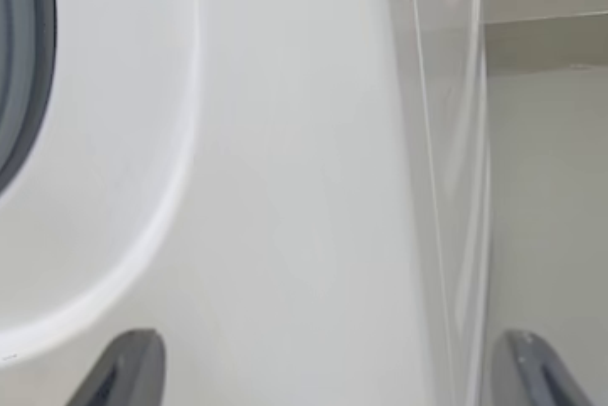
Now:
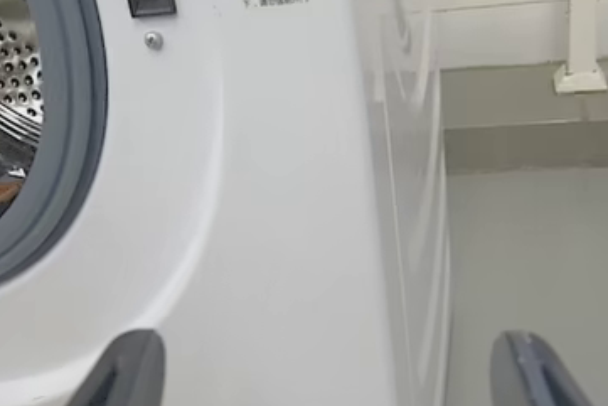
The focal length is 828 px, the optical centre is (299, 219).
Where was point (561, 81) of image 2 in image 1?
out of view
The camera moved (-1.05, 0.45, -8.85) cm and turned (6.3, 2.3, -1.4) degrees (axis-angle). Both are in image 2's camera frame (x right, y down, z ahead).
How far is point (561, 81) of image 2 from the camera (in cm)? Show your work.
Match in image 1: out of view, so can't triangulate
Depth by eye ≈ 116.5 cm
